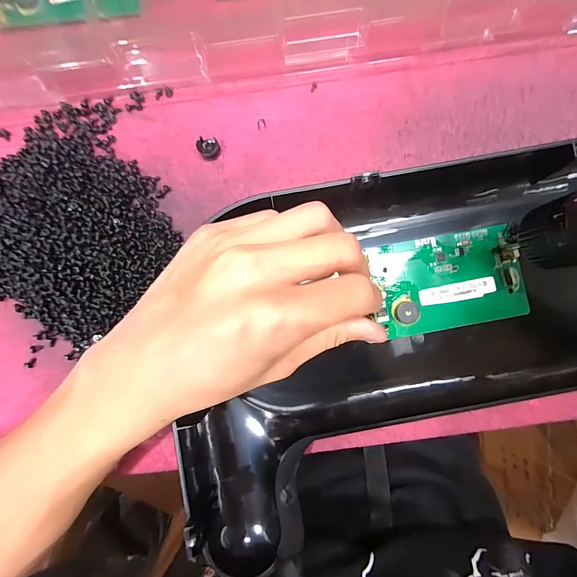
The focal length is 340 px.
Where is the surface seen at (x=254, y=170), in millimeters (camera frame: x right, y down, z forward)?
(-23, -81, 238)

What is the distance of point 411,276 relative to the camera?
219 millimetres

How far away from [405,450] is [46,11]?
1.627 feet

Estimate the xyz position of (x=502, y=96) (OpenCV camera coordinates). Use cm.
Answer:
(15.1, -13.6, 23.7)

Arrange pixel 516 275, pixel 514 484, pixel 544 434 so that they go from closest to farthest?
1. pixel 516 275
2. pixel 544 434
3. pixel 514 484

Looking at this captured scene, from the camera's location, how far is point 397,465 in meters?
0.365

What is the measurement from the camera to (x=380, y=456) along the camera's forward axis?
0.367 meters

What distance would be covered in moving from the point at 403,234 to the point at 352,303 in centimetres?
10.9

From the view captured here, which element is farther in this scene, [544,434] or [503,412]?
[544,434]

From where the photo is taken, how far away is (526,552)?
0.264 metres

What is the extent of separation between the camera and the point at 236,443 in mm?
216

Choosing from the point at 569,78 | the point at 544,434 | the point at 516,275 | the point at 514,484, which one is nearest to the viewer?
the point at 516,275

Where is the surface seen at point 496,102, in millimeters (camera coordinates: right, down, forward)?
(147, -131, 237)

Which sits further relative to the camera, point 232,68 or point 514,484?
point 514,484

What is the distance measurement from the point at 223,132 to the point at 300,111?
55 millimetres

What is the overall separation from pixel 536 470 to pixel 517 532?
0.122 meters

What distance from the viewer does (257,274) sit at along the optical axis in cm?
12.7

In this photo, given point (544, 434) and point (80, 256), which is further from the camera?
point (544, 434)

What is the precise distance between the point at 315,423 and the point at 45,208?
0.218 metres

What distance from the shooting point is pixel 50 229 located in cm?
21.9

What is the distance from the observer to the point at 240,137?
239mm

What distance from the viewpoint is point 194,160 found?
23.9 cm

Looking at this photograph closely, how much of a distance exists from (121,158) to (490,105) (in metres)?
0.260
